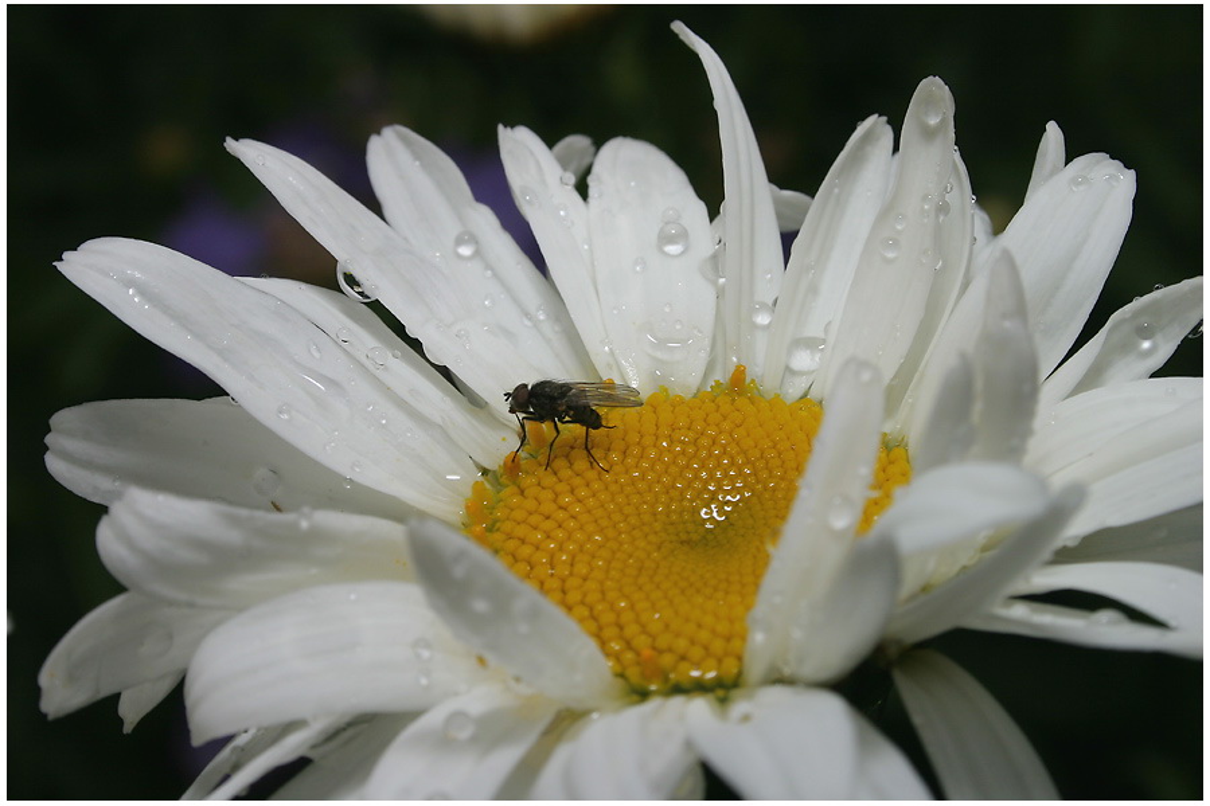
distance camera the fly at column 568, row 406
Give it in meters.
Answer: about 0.101 metres
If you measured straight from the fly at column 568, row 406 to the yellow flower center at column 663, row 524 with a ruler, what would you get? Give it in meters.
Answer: about 0.008 metres
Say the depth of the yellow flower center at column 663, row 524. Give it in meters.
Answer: about 0.099 metres
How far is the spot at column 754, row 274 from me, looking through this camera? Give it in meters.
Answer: about 0.105 metres
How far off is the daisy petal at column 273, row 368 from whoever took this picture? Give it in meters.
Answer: about 0.098 metres
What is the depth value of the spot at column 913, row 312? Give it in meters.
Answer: about 0.099 metres
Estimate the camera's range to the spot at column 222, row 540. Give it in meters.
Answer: about 0.087 metres
